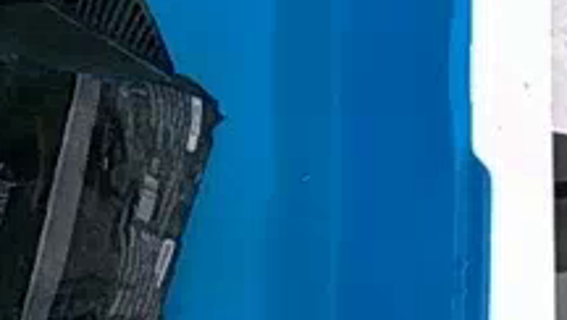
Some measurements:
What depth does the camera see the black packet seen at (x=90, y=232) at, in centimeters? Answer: Around 19.1 cm
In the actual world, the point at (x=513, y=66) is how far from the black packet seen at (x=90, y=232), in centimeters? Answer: Around 29.6 cm
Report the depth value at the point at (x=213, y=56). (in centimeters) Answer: Around 25.5 cm
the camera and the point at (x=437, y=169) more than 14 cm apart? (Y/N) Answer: Y
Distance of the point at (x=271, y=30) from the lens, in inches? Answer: Around 10.6 in
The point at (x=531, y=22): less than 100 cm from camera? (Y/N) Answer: Y
